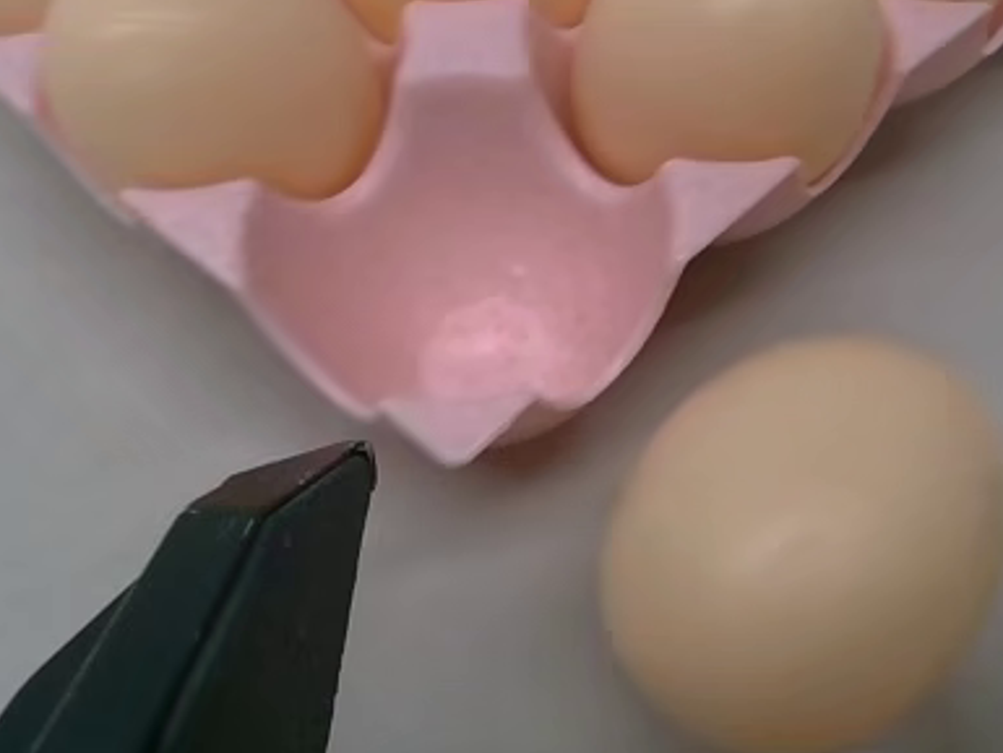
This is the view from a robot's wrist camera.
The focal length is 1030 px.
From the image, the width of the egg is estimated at 2 inches.
